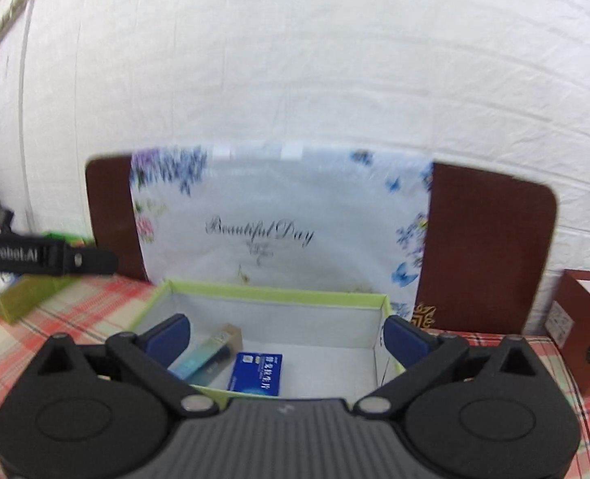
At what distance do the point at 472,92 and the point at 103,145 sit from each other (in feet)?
2.116

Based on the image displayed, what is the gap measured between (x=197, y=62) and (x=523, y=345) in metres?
0.505

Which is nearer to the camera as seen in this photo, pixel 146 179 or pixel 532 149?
pixel 532 149

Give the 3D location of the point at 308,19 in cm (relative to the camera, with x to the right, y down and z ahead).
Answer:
(2.1, -30.6, 33.9)

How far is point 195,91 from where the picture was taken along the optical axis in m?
0.417

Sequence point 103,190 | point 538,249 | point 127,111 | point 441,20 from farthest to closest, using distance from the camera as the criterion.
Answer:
point 103,190, point 127,111, point 538,249, point 441,20

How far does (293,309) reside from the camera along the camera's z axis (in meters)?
0.355

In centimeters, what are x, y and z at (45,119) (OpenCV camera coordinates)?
(-63.2, -31.1, 52.7)

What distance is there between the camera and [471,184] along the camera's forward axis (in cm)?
34.0

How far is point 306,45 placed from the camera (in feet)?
1.163

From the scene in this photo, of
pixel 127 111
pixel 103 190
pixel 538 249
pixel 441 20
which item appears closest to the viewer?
pixel 441 20

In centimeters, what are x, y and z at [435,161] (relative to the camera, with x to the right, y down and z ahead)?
(18.1, -10.0, 35.0)

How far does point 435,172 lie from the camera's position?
35.0 centimetres

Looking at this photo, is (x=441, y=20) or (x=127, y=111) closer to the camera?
(x=441, y=20)

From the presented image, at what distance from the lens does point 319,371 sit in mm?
338

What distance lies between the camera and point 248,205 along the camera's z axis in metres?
0.429

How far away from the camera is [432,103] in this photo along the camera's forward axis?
0.339m

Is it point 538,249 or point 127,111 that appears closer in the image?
point 538,249

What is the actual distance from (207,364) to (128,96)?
47.5 cm

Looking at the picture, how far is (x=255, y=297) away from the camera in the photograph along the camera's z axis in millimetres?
356

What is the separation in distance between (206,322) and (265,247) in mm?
139

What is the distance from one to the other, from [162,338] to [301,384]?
10.17 inches

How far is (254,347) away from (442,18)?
0.512 meters
